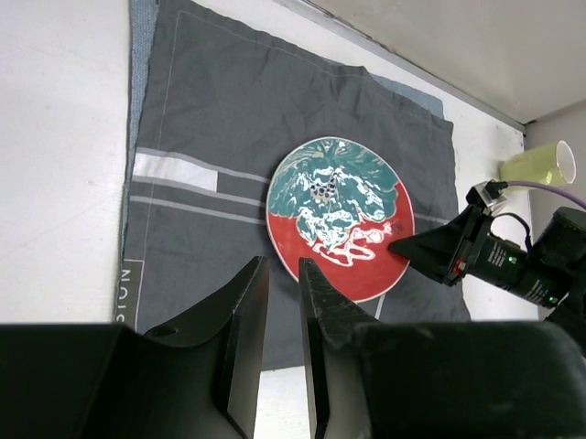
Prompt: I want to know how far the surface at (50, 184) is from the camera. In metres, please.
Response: 0.318 metres

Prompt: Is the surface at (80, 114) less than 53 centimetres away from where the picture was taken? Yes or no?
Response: Yes

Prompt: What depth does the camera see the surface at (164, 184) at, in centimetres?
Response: 36.4 centimetres

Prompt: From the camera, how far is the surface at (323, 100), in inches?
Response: 19.1 inches

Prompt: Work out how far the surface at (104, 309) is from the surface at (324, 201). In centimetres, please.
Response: 28.0 centimetres

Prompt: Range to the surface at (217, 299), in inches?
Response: 3.8 inches

